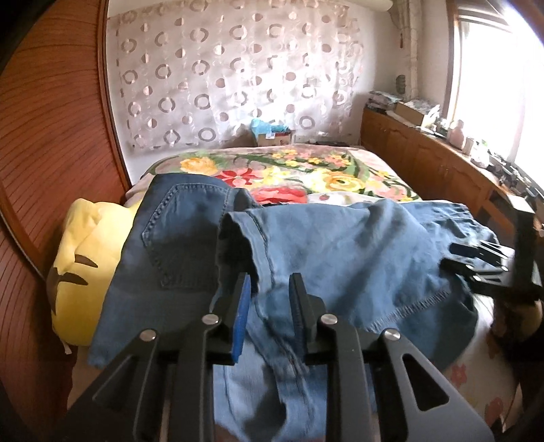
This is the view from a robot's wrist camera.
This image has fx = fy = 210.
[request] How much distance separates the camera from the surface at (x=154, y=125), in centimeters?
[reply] around 150.6cm
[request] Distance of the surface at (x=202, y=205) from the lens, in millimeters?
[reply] around 248mm
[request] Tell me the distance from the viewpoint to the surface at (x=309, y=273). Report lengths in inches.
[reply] around 7.0in
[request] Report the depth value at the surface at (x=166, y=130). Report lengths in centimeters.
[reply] around 157.1cm
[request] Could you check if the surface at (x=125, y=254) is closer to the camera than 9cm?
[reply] no
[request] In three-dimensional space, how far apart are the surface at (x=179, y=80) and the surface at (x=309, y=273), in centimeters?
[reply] around 186.4cm
